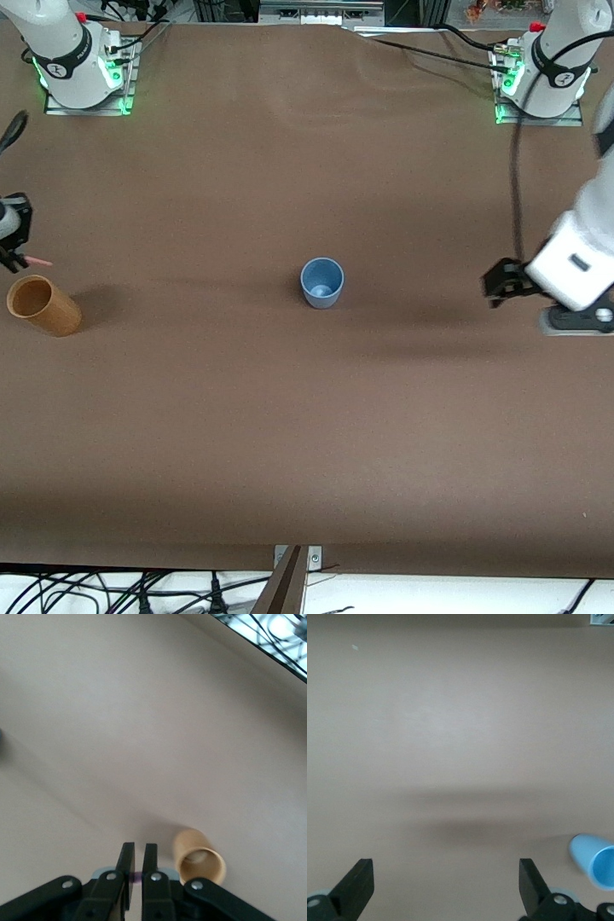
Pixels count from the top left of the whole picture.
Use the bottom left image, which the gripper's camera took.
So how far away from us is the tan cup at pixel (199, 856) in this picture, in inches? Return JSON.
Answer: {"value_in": 20.5}
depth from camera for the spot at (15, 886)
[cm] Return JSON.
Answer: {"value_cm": 55.0}
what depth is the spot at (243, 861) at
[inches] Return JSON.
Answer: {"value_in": 21.3}
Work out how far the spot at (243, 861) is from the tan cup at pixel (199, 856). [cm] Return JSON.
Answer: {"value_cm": 10.7}
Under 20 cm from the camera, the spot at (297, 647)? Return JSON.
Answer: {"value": false}
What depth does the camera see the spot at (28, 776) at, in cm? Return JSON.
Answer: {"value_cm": 54.9}
